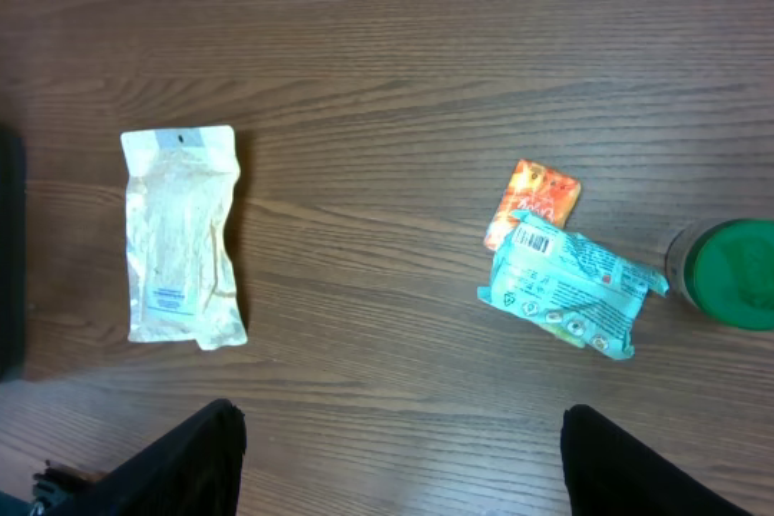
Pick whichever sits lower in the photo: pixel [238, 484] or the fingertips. pixel [238, 484]
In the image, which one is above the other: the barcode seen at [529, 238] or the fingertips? the barcode seen at [529, 238]
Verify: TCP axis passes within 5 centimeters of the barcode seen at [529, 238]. nope
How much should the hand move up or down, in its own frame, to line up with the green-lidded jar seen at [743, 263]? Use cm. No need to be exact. 5 down
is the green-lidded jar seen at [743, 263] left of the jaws nope
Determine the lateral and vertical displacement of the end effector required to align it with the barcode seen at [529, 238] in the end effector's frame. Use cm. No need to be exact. 9 right, 6 down
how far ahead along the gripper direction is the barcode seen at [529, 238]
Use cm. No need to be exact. 25
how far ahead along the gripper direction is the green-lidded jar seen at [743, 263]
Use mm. 175
